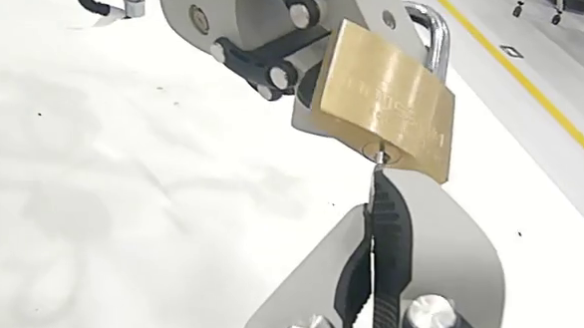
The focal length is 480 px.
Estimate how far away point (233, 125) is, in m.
0.40
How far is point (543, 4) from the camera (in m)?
3.65
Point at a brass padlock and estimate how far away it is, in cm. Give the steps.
Location: (377, 97)
Edges: (365, 156), (415, 60)
Span in pixels = sqrt((415 - 365)^2 + (156 - 60)^2) = 108 px
Real span ≈ 3.4 cm
Depth = focal length * real span / span in pixels = 480 * 3.4 / 108 = 15.1 cm
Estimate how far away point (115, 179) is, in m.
0.33
